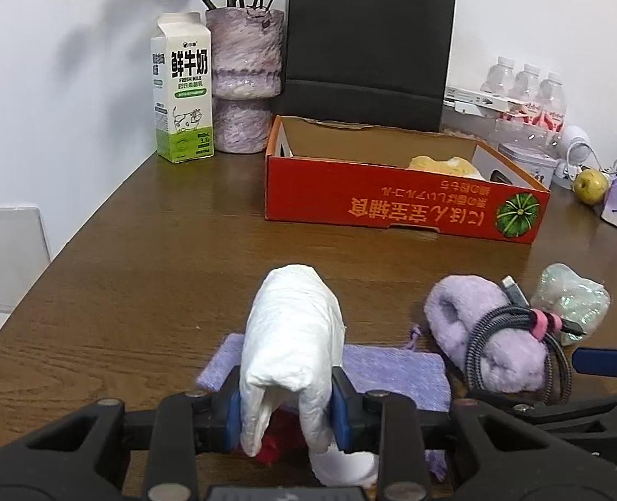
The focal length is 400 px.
Please tell me the depth of the spot at pixel x=464, y=152 as seen from the camera. Use a full sentence.

From the lens, the spot at pixel x=464, y=152 is about 23.8 inches away.

Guess how far the spot at pixel x=217, y=160 is from the lens. Use a full sentence.

The spot at pixel x=217, y=160 sits 23.5 inches from the camera.

In this picture, how far from the camera is the spot at pixel x=60, y=411? Use a full sentence.

The scene depth at the spot at pixel x=60, y=411 is 7.5 inches.

In three-dimensional space, how far apart are the spot at pixel x=403, y=43 and the spot at pixel x=323, y=173? Use a full sentence.

The distance from the spot at pixel x=403, y=43 to the spot at pixel x=323, y=173 is 12.5 inches.

Give me the depth of the spot at pixel x=323, y=173. Use a full sentence.

The z-distance from the camera to the spot at pixel x=323, y=173 is 15.5 inches.

Distance to the spot at pixel x=403, y=43 exceeds distance to the spot at pixel x=306, y=456 by how much? Use a full sentence.

Relative to the spot at pixel x=306, y=456, the spot at pixel x=403, y=43 is further back by 14.2 inches.

distance from camera to the spot at pixel x=141, y=12? Use a full sentence.

Along the camera's viewing axis, the spot at pixel x=141, y=12 is 23.5 inches out.

